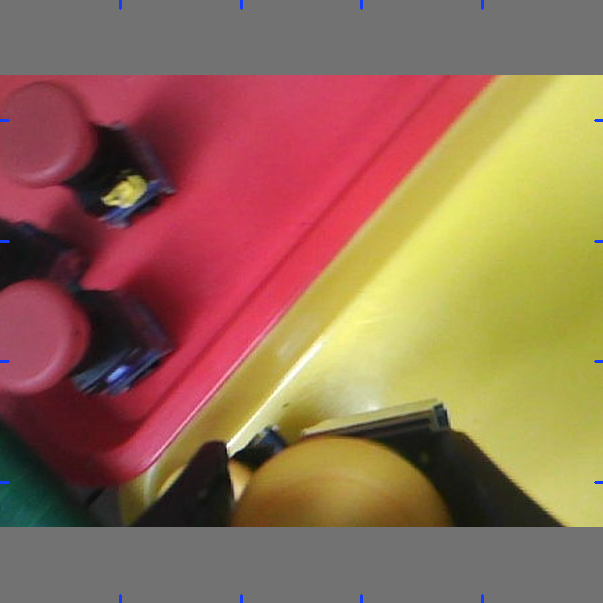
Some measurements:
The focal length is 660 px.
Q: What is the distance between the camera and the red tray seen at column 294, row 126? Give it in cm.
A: roughly 29.8 cm
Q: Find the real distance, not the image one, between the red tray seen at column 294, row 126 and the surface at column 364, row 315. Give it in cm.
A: roughly 9.1 cm
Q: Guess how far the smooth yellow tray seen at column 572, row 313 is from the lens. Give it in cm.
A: roughly 26.5 cm
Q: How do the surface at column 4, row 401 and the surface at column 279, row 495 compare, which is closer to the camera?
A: the surface at column 279, row 495
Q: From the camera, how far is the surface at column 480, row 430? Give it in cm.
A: roughly 26.8 cm
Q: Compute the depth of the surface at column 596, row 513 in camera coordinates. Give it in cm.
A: roughly 25.4 cm
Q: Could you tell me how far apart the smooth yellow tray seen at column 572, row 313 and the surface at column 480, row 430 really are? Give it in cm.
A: roughly 6.1 cm
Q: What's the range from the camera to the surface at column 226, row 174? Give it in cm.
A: roughly 30.3 cm
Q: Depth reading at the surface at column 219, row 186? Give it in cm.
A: roughly 30.3 cm
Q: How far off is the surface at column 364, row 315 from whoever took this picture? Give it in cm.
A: roughly 28.5 cm
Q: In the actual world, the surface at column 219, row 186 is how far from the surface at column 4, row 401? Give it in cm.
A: roughly 12.9 cm
